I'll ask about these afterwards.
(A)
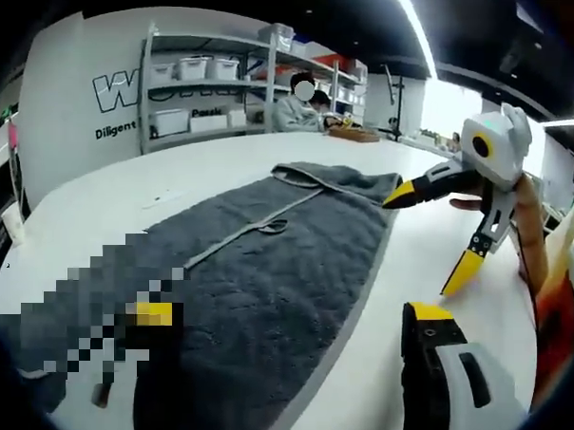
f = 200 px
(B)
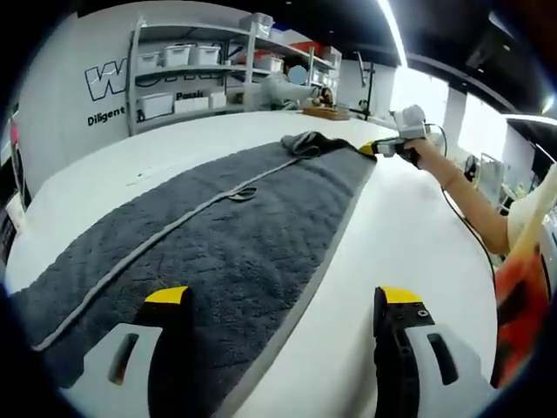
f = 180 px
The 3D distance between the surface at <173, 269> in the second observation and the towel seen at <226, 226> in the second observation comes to 0.07m.
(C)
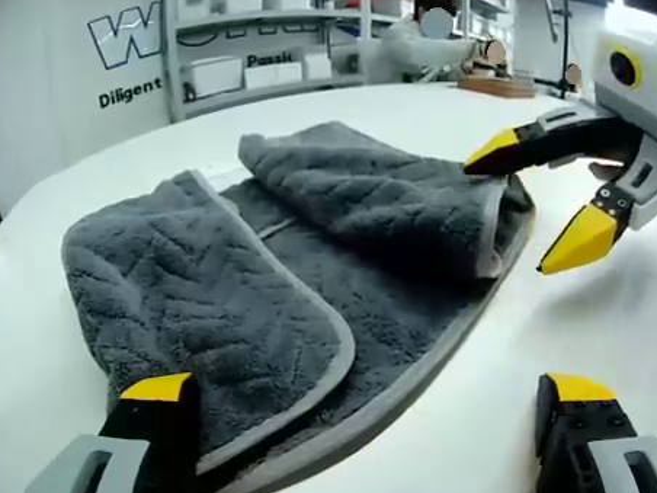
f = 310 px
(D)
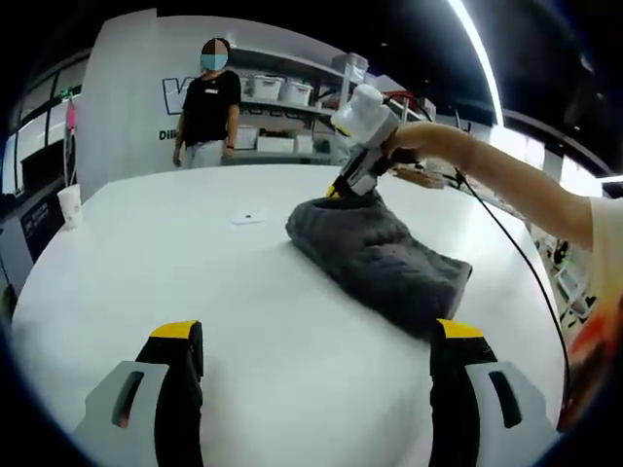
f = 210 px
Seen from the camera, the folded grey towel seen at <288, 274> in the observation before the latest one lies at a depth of 0.17m.
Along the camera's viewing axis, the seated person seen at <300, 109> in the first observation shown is 1.51m out.
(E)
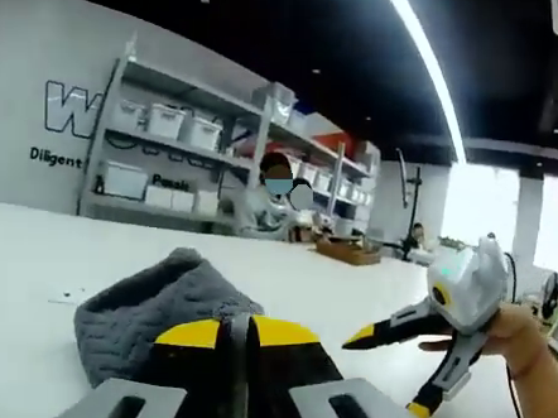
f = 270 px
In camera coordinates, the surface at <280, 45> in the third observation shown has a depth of 2.34m.
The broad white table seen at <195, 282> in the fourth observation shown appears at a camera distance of 0.19m.
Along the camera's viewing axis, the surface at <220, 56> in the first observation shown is 2.03m out.
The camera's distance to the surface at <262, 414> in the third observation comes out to 0.11m.
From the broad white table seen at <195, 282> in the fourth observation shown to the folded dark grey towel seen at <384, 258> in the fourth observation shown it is 0.21m.
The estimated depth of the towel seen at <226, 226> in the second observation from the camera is 0.18m.
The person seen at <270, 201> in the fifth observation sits 1.68m from the camera.
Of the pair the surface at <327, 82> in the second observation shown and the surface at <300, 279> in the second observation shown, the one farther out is the surface at <327, 82> in the second observation shown.
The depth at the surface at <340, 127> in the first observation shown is 1.24m.
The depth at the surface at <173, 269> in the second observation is 0.13m.
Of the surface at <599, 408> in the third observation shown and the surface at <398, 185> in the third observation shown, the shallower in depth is the surface at <599, 408> in the third observation shown.
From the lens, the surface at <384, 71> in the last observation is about 2.94m away.
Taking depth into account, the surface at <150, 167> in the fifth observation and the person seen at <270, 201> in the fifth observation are 1.53m apart.
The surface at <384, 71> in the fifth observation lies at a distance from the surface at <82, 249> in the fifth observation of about 3.58m.
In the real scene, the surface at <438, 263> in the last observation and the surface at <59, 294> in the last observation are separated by 0.46m, point to point.
